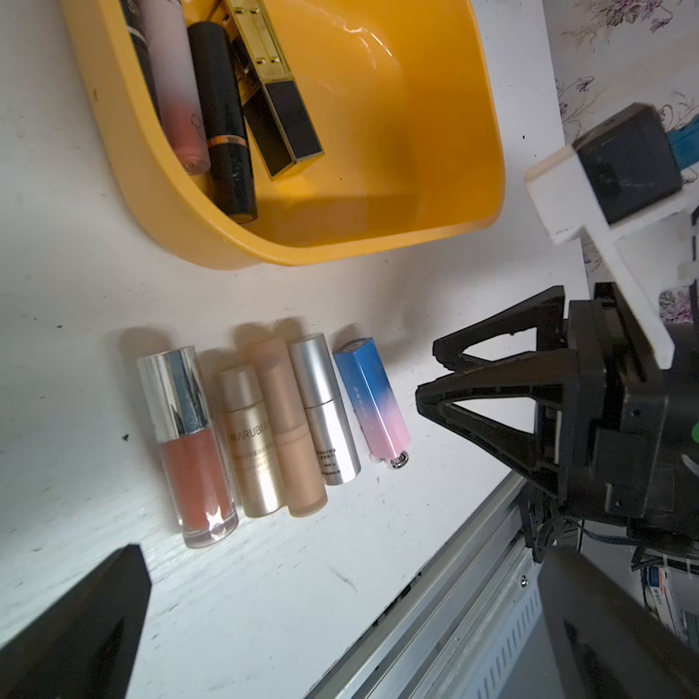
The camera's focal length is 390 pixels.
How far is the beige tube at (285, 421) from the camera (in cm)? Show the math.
Real size ≈ 8.2 cm
Edge pixels: (264, 341), (310, 513)
Size in the image = √((310 - 264)² + (513 - 341)²) = 178 px
Depth = focal length × real size / size in the image = 390 × 8.2 / 178 = 18.0 cm
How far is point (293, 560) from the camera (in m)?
0.204
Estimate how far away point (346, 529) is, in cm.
23.2
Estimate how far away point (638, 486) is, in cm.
15.8
